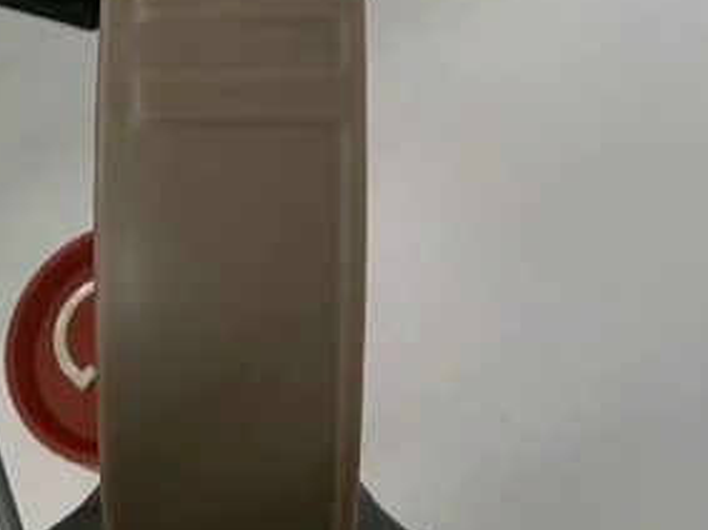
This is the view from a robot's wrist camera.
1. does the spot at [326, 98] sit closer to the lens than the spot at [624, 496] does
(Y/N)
Y
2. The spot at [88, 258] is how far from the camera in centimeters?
45.6
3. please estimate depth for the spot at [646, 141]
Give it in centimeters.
47.8
